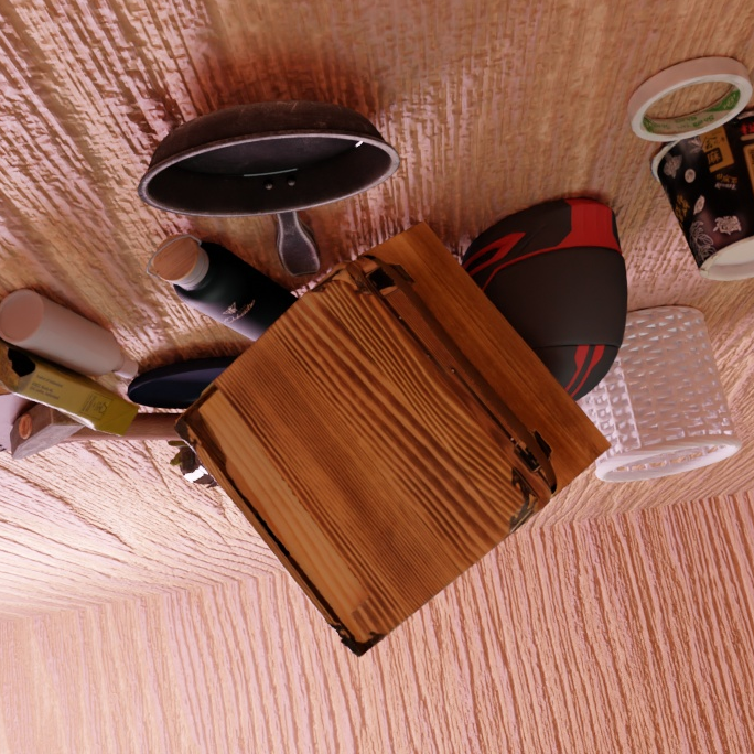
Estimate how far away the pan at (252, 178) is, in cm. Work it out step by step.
Edges: (139, 181), (319, 269)
Actual size across the line of sight ≈ 16.1 cm
Apparent size = √((319 - 139)² + (269 - 181)²) = 200 px
Focal length ≈ 1010 px
Distance from the camera = focal length × actual size / apparent size = 1010 × 16.1 / 200 = 81.3 cm
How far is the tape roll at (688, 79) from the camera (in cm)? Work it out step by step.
Edges: (629, 118), (750, 78)
Actual size across the line of sight ≈ 10.0 cm
Apparent size = √((750 - 629)² + (118 - 78)²) = 127 px
Distance from the camera = focal length × actual size / apparent size = 1010 × 10.0 / 127 = 79.5 cm
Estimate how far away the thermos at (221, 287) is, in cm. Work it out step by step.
Edges: (160, 245), (274, 322)
Actual size across the line of sight ≈ 12.8 cm
Apparent size = √((274 - 160)² + (322 - 245)²) = 138 px
Distance from the camera = focal length × actual size / apparent size = 1010 × 12.8 / 138 = 93.7 cm
